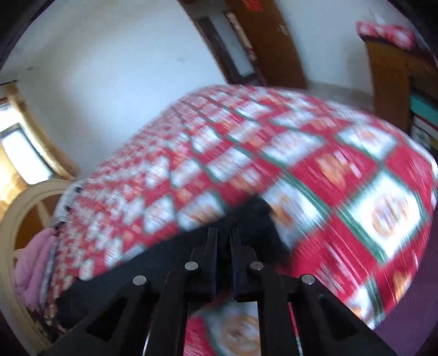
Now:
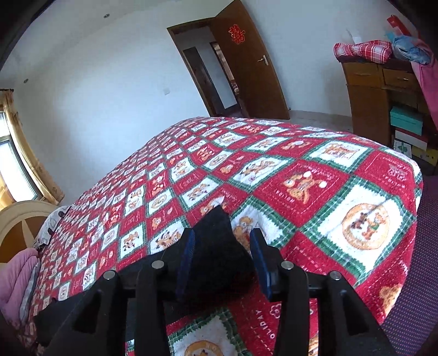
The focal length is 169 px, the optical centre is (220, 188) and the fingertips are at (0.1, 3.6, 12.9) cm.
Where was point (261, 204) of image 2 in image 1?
[297, 183]
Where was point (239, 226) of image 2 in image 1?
[278, 205]
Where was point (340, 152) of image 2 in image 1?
[370, 138]
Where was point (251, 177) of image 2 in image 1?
[284, 153]
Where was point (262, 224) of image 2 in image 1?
[301, 204]
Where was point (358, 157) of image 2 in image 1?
[386, 146]
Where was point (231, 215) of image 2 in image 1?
[267, 191]
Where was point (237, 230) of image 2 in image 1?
[276, 209]
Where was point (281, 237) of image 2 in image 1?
[319, 219]
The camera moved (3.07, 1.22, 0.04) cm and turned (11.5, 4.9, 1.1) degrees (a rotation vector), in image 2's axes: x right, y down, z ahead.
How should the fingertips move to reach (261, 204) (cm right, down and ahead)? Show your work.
Match in image 1: (297, 183)
Lens distortion: too large to triangulate
Estimated depth ≈ 19.7 cm
Right of the camera = (x − centre x) × depth ÷ focal length = (261 − 220) × 19.7 ÷ 169 = 4.8 cm
Down from the camera = (y − centre y) × depth ÷ focal length = (204 − 188) × 19.7 ÷ 169 = 1.9 cm
From the fingertips = (right, down, depth) − fingertips = (4.8, 1.9, 19.7) − (0.1, 3.6, 12.9) = (4.7, -1.7, 6.8) cm
Between the fingers? no
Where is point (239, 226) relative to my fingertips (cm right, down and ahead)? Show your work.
Match in image 1: (278, 205)
Lens distortion: small
Corrected for the turn = (278, 205) rotated by (-11.5, -4.9, -1.1) degrees = (265, 239)
Disparity in x = 265 − 239 = 26 px
Pixels from centre = 265 − 220 = 45 px
Depth = (focal length × move right − pixels from centre × move ahead) ÷ disparity = (169 × 3.07 − 45 × 0.04) ÷ 26 = (518.83 − 1.8) ÷ 26 = 517.03 ÷ 26 = 19.9 cm
Right of the camera = (x − centre x) × depth ÷ focal length = (239 − 220) × 19.9 ÷ 169 = 2.2 cm
Down from the camera = (y − centre y) × depth ÷ focal length = (226 − 188) × 19.9 ÷ 169 = 4.5 cm
From the fingertips = (right, down, depth) − fingertips = (2.2, 4.5, 19.9) − (0.1, 3.6, 12.9) = (2.1, 0.9, 7.0) cm
Between the fingers? no
